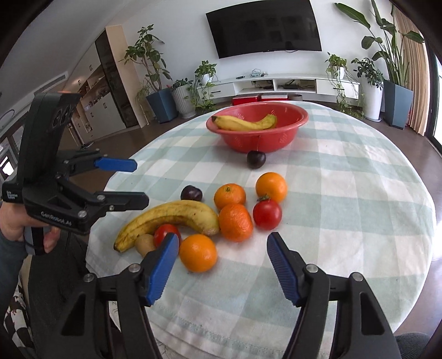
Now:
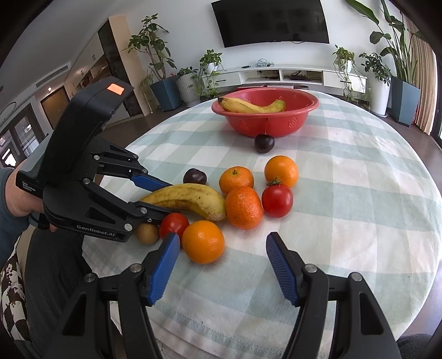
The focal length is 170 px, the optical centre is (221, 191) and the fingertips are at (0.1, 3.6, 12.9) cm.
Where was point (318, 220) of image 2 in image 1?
[305, 231]
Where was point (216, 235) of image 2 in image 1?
[210, 247]
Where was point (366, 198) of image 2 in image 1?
[354, 208]
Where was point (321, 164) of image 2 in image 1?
[310, 177]
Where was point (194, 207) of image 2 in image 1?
[190, 223]
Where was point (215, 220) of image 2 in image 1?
[209, 235]
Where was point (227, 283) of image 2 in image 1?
[222, 289]
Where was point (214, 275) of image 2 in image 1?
[211, 283]
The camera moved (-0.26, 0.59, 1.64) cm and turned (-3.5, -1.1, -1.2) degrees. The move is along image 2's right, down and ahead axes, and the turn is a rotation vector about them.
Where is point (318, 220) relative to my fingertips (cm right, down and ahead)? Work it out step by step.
Same point in image 1: (305, 231)
Lens distortion: too large to triangulate
Estimated depth ≈ 14.6 cm
Right of the camera ≈ 9.5 cm
Down from the camera ≈ 2.8 cm
From the fingertips = (right, down, depth) - fingertips = (9.5, 2.8, 14.6) - (0.1, 3.6, 12.9) = (9.4, -0.8, 1.7) cm
Would the fingertips close on that exact spot? no
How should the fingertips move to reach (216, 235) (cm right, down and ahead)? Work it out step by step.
Same point in image 1: (210, 247)
Lens distortion: small
With the camera's turn undone = (210, 247) rotated by (3.5, 1.1, 1.2) degrees = (212, 235)
Shift in x = 212 - 216 = -4 px, too small to triangulate
Estimated depth ≈ 13.6 cm
Right of the camera = (x - centre x) * depth / focal length = (216 - 221) * 13.6 / 170 = -0.4 cm
Down from the camera = (y - centre y) * depth / focal length = (235 - 191) * 13.6 / 170 = 3.5 cm
From the fingertips = (right, down, depth) - fingertips = (-0.4, 3.5, 13.6) - (0.1, 3.6, 12.9) = (-0.5, -0.1, 0.7) cm
Would the fingertips close on that exact spot? maybe
